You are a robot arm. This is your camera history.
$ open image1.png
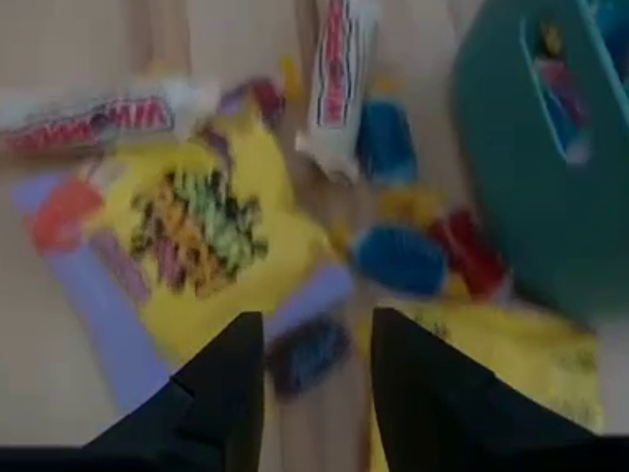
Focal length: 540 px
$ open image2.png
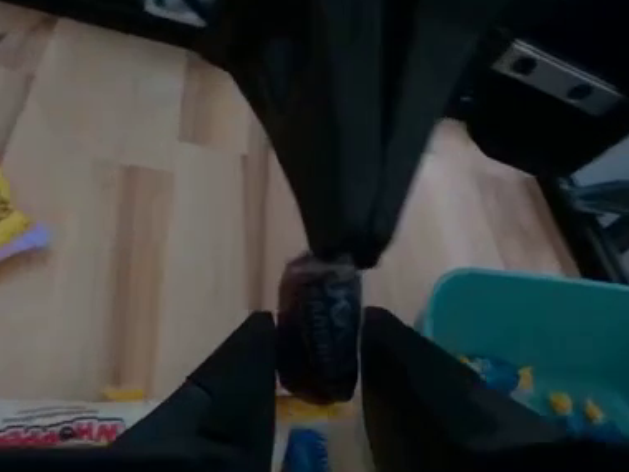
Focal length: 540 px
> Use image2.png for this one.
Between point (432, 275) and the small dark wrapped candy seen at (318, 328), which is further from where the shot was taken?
point (432, 275)
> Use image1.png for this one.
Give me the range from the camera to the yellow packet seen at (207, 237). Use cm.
16.3 cm
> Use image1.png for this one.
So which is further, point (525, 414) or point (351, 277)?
point (351, 277)
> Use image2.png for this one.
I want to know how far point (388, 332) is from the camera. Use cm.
9.5 cm
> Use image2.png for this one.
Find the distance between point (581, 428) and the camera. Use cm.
29.9 cm
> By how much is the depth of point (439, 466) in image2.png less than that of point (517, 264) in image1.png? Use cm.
12.3 cm
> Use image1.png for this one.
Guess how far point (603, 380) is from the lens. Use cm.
20.1 cm
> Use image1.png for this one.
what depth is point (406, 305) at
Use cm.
18.3 cm
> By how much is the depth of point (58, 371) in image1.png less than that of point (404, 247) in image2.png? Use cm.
20.0 cm
